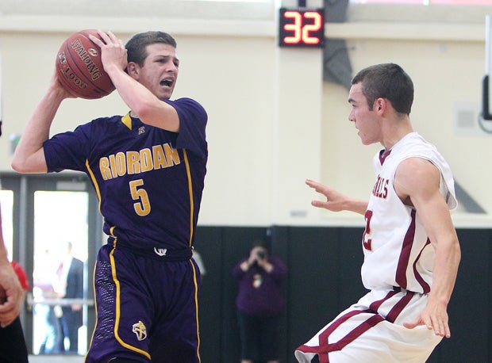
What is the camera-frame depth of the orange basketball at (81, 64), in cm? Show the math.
Opposite edges: (75, 32), (94, 99)
Physical size across the view ≈ 32.3 cm
Size in the image = √((94 − 75)² + (99 − 32)²) = 70 px
Focal length ≈ 1490 px
Distance from the camera = focal length × physical size / size in the image = 1490 × 32.3 / 70 = 687.5 cm
